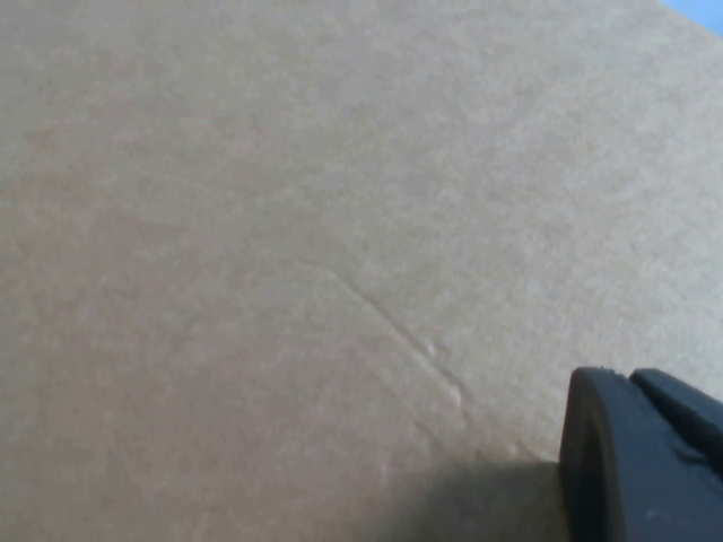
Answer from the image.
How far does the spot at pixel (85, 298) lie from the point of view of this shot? 5 inches
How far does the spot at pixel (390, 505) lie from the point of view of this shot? 5 inches
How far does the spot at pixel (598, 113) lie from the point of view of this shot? 8 inches
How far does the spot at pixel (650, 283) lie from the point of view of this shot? 6 inches
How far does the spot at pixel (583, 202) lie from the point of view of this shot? 7 inches
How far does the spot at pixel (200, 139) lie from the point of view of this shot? 6 inches
